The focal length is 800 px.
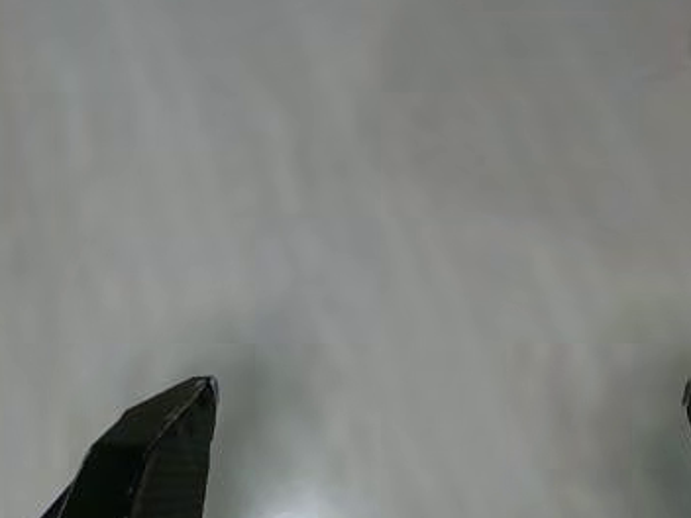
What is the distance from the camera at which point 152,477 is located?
8.3 centimetres

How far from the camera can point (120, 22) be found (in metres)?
0.844

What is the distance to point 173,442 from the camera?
0.299 ft

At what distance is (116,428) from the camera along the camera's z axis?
0.303 feet

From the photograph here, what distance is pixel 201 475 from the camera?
0.100 m
